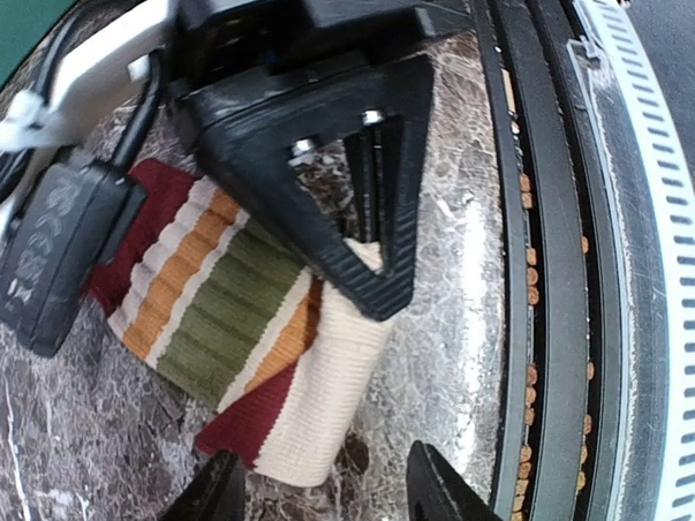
Question: How far off is the black edge rail at column 560, row 335 from the hand's fingertips in millimetres?
Answer: about 114 mm

